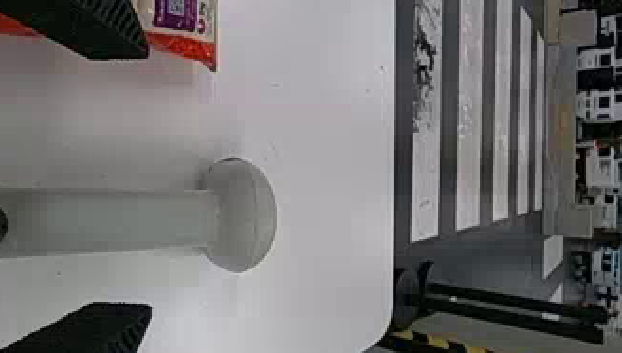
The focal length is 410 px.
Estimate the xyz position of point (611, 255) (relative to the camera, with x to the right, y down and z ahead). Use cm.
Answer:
(805.5, 211.6, 1108.7)

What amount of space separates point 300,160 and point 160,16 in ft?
0.614

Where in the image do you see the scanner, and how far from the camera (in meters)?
(114, 224), 0.182 meters

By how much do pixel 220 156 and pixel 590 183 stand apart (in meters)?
9.053

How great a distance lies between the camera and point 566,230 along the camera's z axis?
555.8 centimetres

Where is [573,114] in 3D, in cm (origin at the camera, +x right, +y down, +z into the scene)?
(429.0, -100.9, 676.9)

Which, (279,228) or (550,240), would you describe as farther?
(550,240)

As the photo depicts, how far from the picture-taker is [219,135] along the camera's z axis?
29.7cm

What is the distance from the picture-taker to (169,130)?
0.266 metres

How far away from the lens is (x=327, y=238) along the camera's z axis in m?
0.404

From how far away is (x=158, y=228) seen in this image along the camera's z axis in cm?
19.3

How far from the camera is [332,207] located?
41.1 cm

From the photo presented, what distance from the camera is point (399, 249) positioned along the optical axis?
7.246 ft

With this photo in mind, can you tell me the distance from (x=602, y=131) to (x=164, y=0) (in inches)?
401.02

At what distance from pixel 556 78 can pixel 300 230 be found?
21.974ft

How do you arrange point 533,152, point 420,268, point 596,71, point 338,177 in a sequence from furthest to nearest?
point 596,71
point 533,152
point 420,268
point 338,177

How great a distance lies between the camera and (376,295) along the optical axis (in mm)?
484

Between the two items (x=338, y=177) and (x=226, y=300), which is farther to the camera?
(x=338, y=177)
